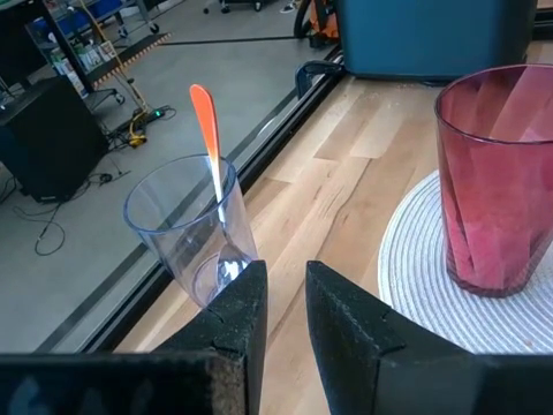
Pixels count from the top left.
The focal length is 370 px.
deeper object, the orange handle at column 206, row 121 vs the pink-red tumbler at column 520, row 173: the orange handle
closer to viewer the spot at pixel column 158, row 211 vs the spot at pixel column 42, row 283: the spot at pixel column 158, row 211
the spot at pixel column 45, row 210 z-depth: 221 cm
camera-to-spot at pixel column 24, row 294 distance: 171 cm
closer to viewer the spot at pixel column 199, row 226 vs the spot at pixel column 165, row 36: the spot at pixel column 199, row 226
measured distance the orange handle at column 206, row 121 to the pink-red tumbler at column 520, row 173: 20 cm
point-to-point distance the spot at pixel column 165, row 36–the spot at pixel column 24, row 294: 361 cm
